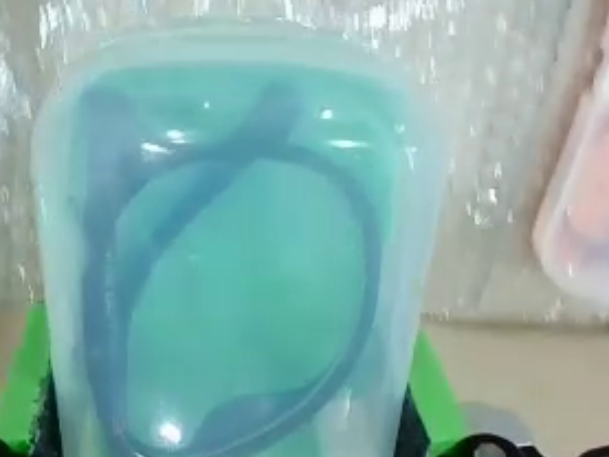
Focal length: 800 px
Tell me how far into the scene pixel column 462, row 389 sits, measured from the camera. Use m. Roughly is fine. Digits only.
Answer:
0.29
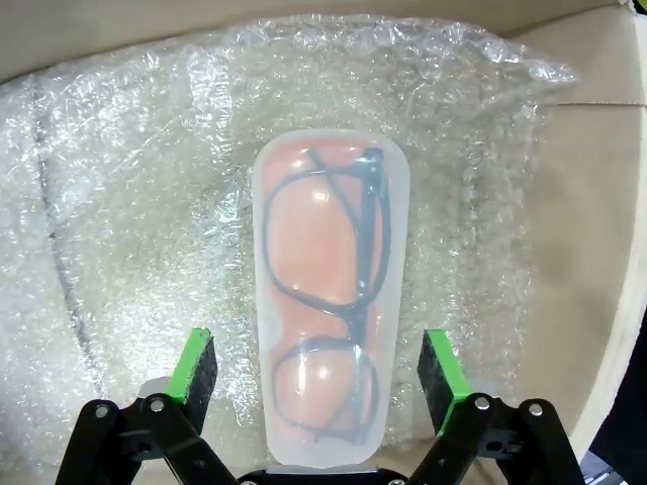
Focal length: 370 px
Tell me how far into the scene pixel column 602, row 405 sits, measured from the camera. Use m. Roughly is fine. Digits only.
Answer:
0.12
